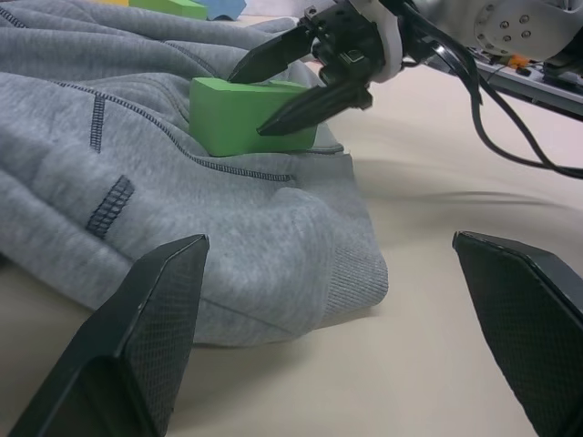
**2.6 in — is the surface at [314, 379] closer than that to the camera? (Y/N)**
N

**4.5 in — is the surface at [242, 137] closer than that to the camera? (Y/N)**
N

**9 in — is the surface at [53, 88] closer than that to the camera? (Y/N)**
Y

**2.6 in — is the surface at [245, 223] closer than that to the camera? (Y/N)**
N

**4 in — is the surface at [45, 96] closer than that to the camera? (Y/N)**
N

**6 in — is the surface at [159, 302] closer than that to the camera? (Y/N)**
Y

